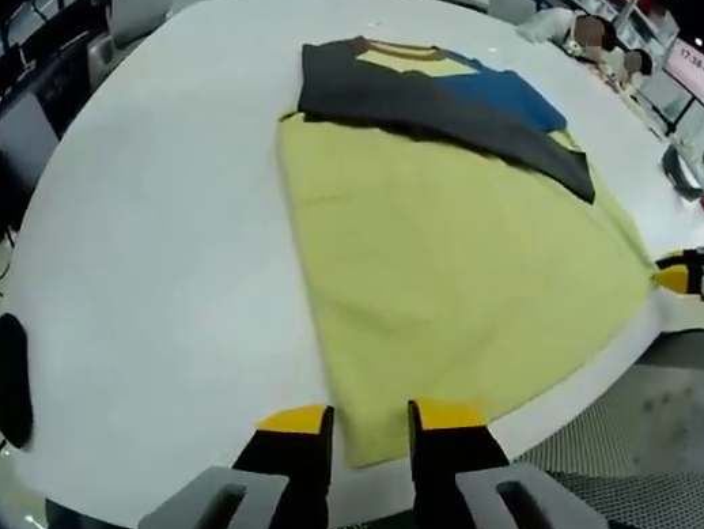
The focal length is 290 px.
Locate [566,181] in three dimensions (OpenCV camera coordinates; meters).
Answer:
(0.204, -0.083, 0.213)

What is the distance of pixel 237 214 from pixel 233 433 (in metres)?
0.147

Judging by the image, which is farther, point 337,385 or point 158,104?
point 158,104

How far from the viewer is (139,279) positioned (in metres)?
0.161

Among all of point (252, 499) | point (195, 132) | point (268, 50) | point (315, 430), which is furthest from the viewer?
point (268, 50)

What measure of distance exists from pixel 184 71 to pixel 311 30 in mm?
228

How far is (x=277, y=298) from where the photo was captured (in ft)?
0.561

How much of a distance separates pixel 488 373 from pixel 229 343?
0.520 ft

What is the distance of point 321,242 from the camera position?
18.5 cm

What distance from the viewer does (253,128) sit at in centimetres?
25.7

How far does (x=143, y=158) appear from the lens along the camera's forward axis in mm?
222

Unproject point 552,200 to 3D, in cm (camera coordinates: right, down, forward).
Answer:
(17.8, -6.0, 20.9)

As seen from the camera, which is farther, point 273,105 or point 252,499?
point 273,105

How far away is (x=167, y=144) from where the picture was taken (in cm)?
23.5

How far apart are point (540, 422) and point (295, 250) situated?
8.26 inches

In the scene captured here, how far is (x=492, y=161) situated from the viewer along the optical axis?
0.698 ft

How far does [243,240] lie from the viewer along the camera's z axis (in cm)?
18.9

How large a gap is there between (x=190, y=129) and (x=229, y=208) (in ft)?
0.457

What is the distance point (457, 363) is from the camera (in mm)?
157

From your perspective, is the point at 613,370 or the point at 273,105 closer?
the point at 613,370

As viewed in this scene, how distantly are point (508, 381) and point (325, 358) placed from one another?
11.9 centimetres

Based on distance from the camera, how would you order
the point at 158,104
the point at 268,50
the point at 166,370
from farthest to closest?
the point at 268,50 > the point at 158,104 > the point at 166,370

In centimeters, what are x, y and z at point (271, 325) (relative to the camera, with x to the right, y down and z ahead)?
(-4.8, 3.5, 16.2)
